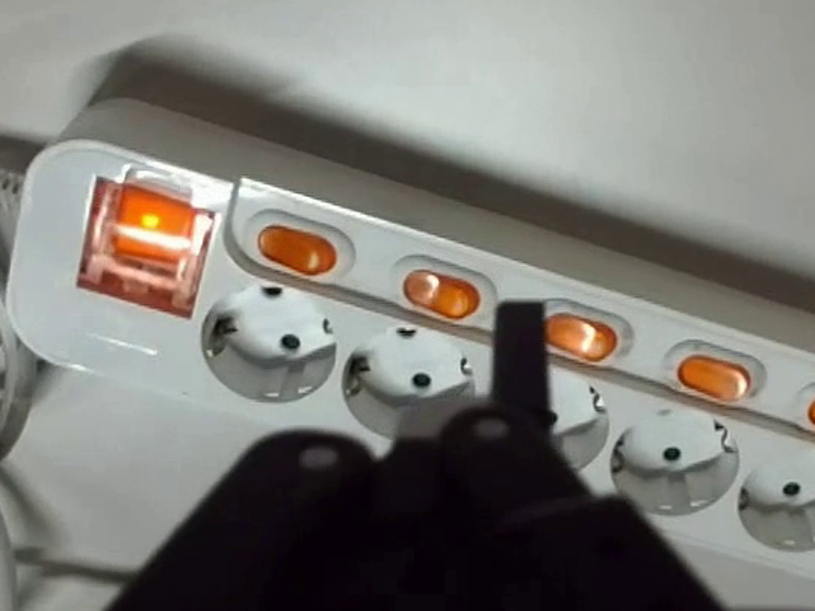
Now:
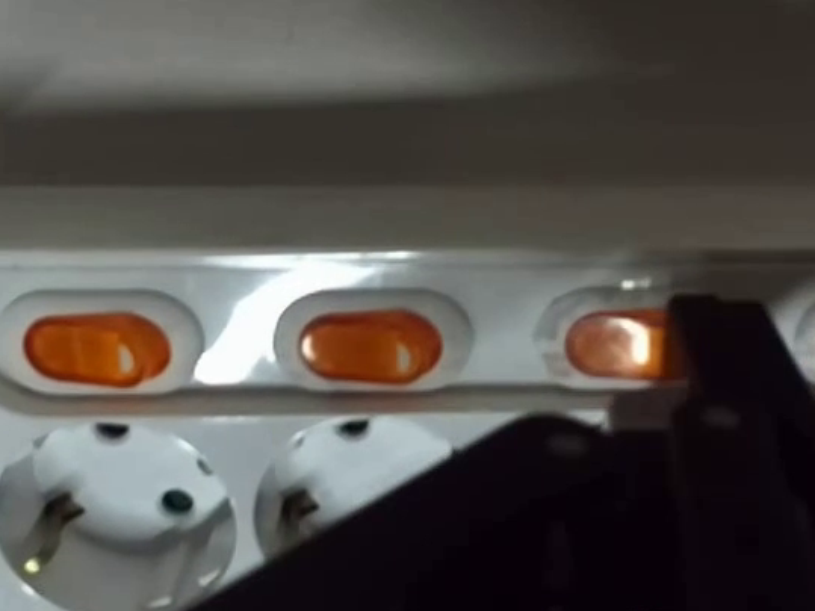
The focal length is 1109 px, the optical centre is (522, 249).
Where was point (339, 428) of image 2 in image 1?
[399, 330]
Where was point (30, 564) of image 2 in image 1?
[209, 352]
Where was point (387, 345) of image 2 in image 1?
[452, 296]
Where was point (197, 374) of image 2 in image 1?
[344, 279]
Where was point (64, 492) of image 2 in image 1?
[229, 317]
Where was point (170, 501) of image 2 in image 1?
[286, 340]
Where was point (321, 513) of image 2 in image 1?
[370, 373]
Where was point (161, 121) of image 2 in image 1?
[352, 126]
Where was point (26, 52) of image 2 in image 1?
[293, 66]
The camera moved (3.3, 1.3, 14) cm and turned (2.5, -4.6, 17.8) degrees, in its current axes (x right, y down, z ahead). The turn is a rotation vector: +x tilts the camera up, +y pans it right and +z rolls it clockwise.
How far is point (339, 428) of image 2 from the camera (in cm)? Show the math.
Match in image 1: (399, 330)
Lens distortion: small
With the camera's turn undone = (399, 330) rotated by (-2.5, 4.6, -17.8) degrees = (525, 398)
Disparity in x = 525 − 339 = 186 px
Pixels from centre = 525 − 522 = 3 px
Depth = (focal length × move right − pixels from centre × move ahead) / disparity = (1109 × 3.3 − 3 × 14) / 186 = (3659.7 − 42) / 186 = 3617.7 / 186 = 19.4 cm
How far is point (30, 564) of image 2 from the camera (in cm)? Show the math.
Match in image 1: (209, 352)
Lens distortion: small
With the camera's turn undone = (209, 352) rotated by (-2.5, 4.6, -17.8) degrees = (353, 474)
Disparity in x = 353 − 30 = 323 px
Pixels from centre = 353 − 522 = -169 px
Depth = (focal length × move right − pixels from centre × move ahead) / disparity = (1109 × 3.3 − (-169) × 14) / 323 = (3659.7 − (-2366)) / 323 = 6025.7 / 323 = 18.7 cm
